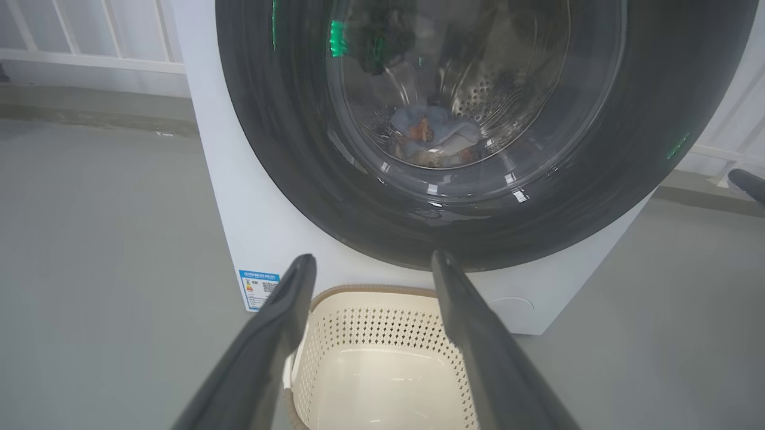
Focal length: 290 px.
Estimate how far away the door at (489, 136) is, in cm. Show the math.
Physical size ~ 45.5 cm
Edge pixels: (245, 136), (698, 136)
Size in pixels = 698 - 245 = 453 px
Depth = focal length * physical size / size in pixels = 290 * 45.5 / 453 = 29.1 cm
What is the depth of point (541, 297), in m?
0.487
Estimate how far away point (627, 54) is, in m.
0.264
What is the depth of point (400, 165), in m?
0.404
